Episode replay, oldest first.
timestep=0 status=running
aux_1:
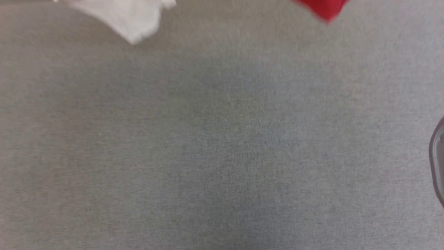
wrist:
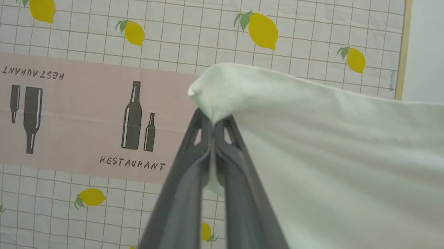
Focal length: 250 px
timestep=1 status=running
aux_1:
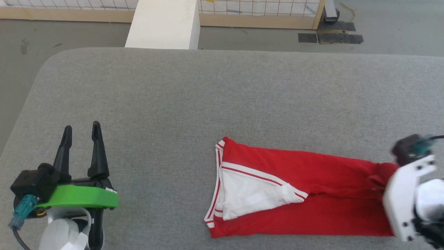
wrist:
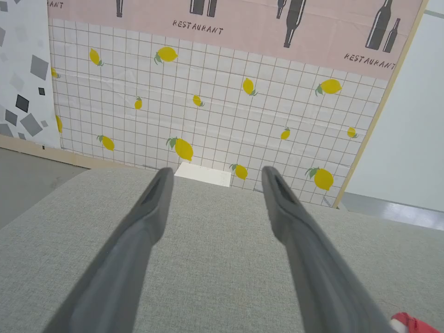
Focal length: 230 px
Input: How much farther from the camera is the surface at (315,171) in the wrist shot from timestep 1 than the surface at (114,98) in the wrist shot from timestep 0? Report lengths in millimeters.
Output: 519 mm
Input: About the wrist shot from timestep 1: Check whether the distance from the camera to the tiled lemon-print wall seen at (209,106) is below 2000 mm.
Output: yes
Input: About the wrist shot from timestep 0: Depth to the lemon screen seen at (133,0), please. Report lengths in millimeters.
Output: 412 mm
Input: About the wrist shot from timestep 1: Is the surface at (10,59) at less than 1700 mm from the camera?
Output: yes
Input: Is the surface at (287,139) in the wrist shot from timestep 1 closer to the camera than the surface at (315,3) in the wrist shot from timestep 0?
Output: no
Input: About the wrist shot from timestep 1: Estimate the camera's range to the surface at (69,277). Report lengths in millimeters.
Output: 228 mm
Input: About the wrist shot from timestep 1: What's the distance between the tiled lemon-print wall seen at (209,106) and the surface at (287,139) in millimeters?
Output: 332 mm
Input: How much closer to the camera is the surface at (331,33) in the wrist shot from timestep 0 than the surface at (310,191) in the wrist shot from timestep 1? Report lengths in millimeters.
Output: 542 mm
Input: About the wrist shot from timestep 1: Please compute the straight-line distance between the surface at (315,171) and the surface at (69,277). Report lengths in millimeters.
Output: 909 mm
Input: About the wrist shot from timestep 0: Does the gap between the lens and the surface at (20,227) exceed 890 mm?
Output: no
